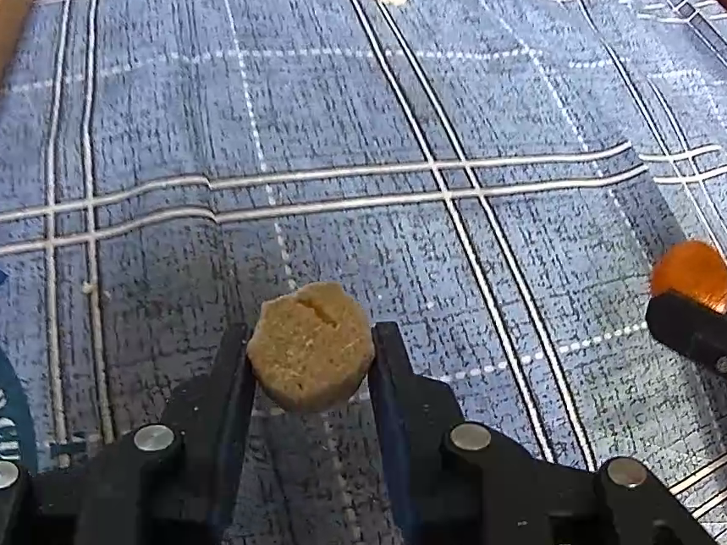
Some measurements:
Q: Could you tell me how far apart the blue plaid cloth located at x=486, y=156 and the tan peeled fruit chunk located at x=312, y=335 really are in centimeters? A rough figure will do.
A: ~15 cm.
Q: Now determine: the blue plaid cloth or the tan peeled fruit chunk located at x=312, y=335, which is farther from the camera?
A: The blue plaid cloth.
